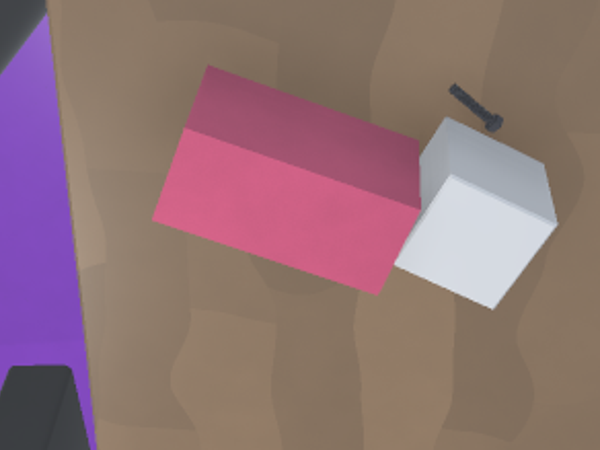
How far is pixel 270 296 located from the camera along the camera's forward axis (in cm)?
53.4

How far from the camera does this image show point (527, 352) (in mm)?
541

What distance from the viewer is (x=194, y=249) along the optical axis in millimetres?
521

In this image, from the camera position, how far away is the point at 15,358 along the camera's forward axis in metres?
1.480

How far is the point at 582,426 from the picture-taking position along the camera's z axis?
56.7 cm

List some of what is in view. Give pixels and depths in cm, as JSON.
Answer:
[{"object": "bolt", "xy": [477, 109], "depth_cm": 45.9}, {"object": "cube", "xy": [477, 214], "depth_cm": 43.5}]

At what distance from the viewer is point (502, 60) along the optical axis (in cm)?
45.0

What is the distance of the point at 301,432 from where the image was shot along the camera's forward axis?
1.920ft

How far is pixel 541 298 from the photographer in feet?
1.711
